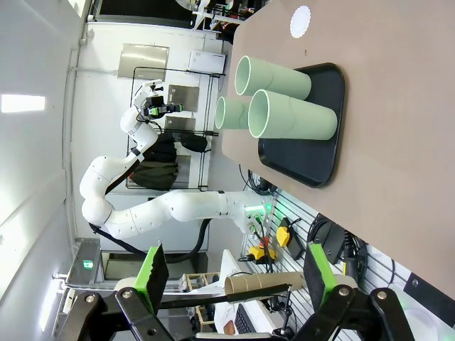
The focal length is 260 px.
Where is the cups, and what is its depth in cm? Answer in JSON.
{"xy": [291, 116], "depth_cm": 42.5}
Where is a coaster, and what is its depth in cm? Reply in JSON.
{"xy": [301, 21], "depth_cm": 56.1}
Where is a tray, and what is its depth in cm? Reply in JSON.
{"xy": [313, 163], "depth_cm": 54.3}
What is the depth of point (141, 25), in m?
3.750
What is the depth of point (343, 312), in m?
0.079
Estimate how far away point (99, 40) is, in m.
3.656
